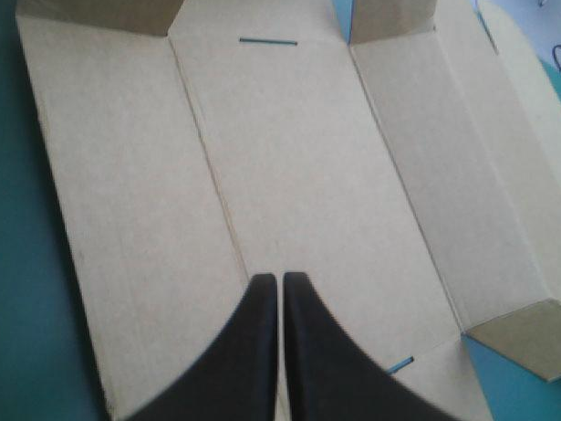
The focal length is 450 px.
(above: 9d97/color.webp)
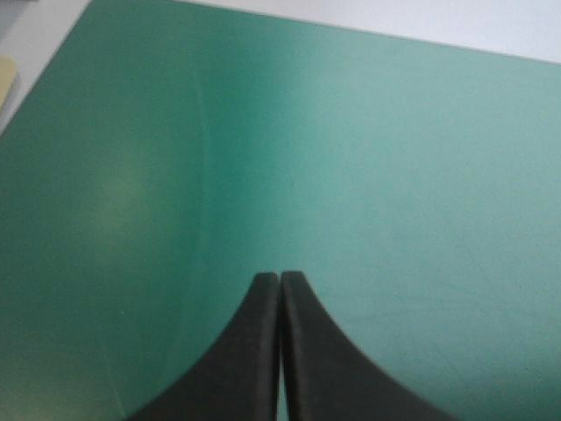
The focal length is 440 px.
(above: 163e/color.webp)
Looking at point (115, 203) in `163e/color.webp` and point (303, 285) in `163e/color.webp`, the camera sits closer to point (303, 285) in `163e/color.webp`.
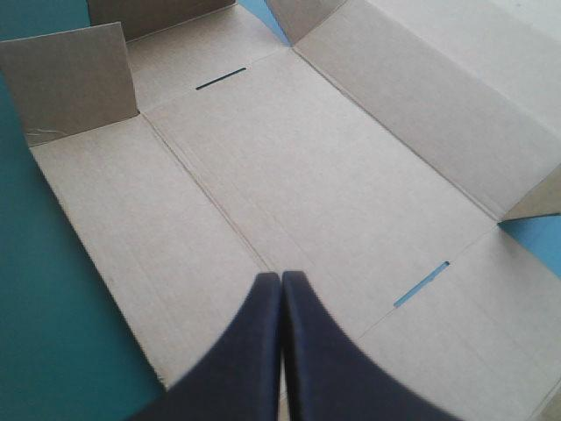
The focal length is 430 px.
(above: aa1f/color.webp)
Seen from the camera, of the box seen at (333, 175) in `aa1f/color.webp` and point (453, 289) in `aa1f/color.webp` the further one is the box seen at (333, 175) in `aa1f/color.webp`.
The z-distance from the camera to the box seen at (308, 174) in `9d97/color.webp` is 34.9 centimetres.
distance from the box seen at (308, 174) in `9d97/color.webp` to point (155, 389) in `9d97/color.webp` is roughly 18.3 centimetres
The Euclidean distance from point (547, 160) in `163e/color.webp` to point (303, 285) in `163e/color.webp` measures 42.6 centimetres.
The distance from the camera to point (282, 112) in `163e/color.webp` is 43.7 centimetres.
